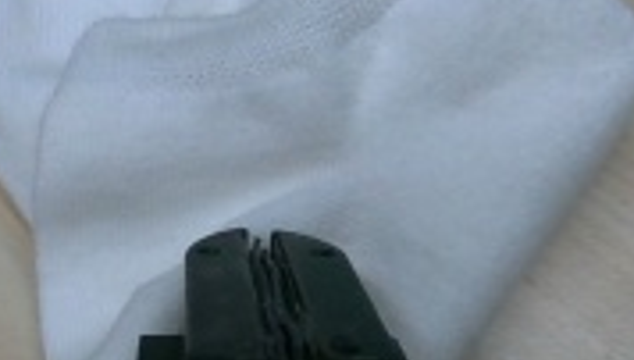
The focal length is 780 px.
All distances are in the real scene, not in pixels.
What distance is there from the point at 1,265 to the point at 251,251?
5.0cm

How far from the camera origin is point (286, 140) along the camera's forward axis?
0.096 m

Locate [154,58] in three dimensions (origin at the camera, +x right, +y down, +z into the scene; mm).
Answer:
(-24, -18, 114)

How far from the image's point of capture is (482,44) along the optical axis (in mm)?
99

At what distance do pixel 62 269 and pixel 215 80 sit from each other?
3.2cm

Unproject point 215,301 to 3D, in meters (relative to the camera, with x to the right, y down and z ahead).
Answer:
(-0.011, 0.013, 0.079)

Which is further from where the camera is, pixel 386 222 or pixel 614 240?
pixel 614 240

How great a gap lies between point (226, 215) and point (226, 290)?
0.057 feet

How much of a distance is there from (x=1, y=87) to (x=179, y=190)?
5.3cm

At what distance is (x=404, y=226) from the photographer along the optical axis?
95 millimetres

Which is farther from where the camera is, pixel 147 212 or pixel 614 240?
pixel 614 240

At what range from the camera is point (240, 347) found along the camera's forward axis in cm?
7.2

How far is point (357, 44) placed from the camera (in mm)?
98

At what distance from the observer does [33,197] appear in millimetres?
108

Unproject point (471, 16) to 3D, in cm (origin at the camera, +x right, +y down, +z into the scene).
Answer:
(1.8, -2.0, 9.9)

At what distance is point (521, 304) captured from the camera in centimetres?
11.9

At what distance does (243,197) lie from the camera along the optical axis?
9.7 cm

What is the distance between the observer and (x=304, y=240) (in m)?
0.091

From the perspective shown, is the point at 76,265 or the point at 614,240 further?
the point at 614,240

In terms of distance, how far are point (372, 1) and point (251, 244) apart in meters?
0.033
